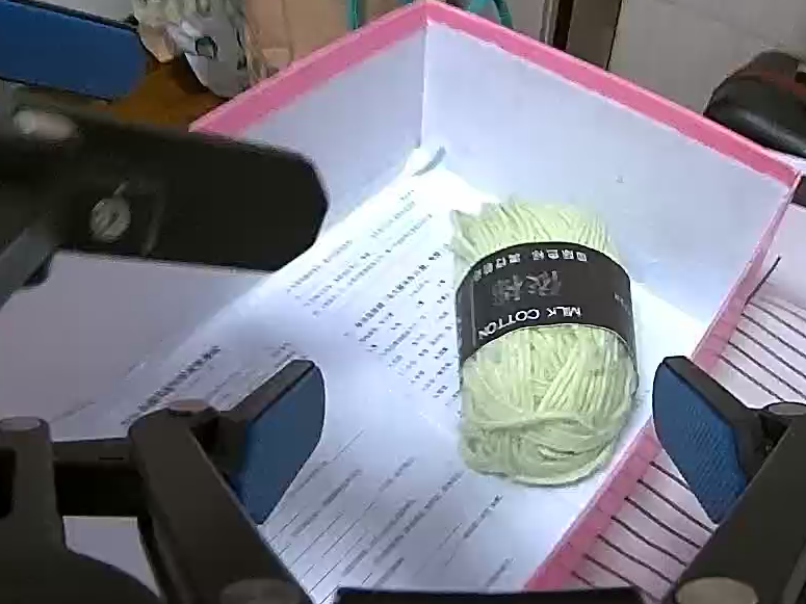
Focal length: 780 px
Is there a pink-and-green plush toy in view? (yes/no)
No.
